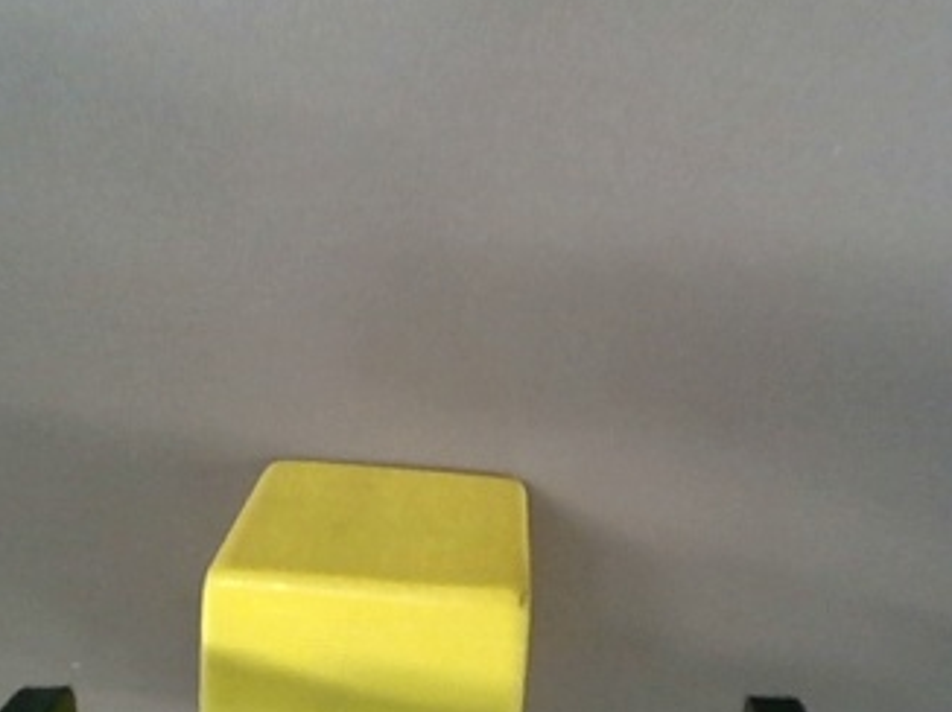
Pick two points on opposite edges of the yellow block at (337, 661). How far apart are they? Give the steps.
Real size ≈ 5.0 cm
Edges: (201, 652), (527, 675)
Size in the image = √((527 - 201)² + (675 - 652)²) = 327 px
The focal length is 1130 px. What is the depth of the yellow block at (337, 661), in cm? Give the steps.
Depth = focal length × real size / size in the image = 1130 × 5.0 / 327 = 17.3 cm
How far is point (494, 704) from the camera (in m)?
0.173
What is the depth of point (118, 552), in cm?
22.4
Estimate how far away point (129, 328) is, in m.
0.214
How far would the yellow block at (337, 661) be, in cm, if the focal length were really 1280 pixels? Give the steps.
Depth = focal length × real size / size in the image = 1280 × 5.0 / 327 = 19.6 cm
